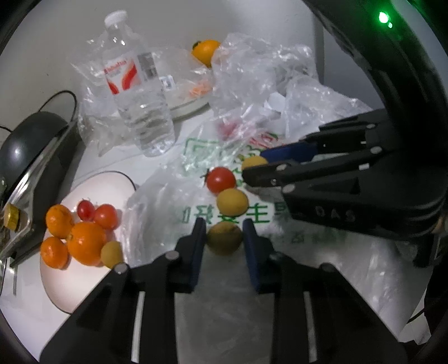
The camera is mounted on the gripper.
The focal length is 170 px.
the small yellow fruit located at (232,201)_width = 2.7 cm
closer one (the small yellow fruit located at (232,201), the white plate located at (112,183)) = the small yellow fruit
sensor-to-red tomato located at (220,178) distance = 15.6 cm
